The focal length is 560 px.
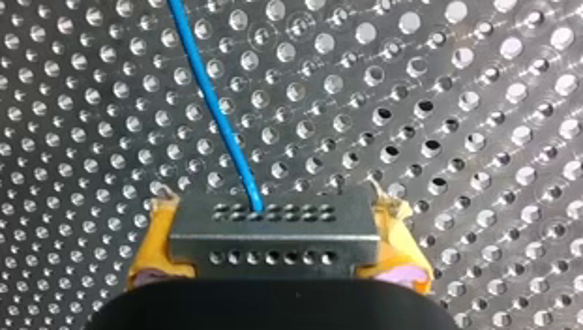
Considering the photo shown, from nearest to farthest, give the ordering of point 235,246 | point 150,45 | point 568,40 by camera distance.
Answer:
1. point 235,246
2. point 568,40
3. point 150,45

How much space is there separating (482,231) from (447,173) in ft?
0.117

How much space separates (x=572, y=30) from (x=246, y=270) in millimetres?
194

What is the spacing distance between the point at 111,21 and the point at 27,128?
0.311 ft

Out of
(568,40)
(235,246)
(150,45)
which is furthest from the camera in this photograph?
(150,45)

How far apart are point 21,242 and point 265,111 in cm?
21.0

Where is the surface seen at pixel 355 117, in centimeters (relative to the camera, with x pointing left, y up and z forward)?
(-3.1, 2.3, 27.9)

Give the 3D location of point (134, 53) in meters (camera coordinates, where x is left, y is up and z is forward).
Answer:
(0.084, 0.059, 0.303)

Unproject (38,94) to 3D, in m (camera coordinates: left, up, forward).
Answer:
(0.148, 0.041, 0.331)

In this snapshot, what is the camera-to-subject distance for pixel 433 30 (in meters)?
0.255

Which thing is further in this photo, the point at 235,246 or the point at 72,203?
the point at 72,203

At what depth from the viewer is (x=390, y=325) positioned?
0.080 meters

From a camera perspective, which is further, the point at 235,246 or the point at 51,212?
the point at 51,212

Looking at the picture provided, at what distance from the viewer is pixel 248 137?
0.300 meters

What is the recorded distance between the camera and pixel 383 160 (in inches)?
11.15

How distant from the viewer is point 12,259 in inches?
15.48

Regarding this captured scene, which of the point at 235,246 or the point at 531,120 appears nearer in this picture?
the point at 235,246

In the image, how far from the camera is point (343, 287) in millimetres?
87

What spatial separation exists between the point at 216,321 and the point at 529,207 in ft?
0.752

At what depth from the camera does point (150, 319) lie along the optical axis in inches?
3.12

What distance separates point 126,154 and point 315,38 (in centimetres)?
13.3

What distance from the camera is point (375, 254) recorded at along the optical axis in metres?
0.112

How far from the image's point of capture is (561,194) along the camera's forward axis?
0.266 m
